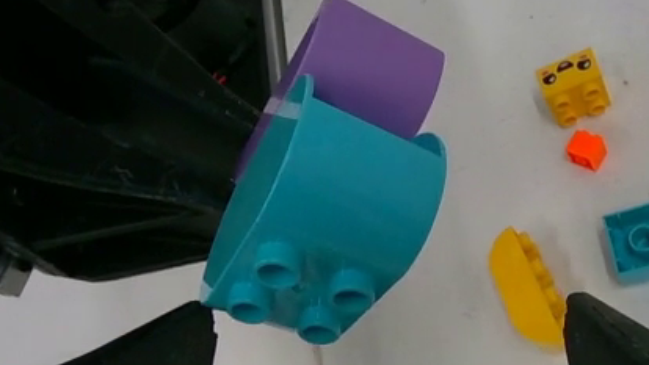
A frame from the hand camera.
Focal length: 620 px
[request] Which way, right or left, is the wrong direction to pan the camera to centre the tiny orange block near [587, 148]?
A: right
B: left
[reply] B
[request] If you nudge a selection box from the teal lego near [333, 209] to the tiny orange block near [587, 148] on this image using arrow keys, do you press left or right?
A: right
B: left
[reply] A
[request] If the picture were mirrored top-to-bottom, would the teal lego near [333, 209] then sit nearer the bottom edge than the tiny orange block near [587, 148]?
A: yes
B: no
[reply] B
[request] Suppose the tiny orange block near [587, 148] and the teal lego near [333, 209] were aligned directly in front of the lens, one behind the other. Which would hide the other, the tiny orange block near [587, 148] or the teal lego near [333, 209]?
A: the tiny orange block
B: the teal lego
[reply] B
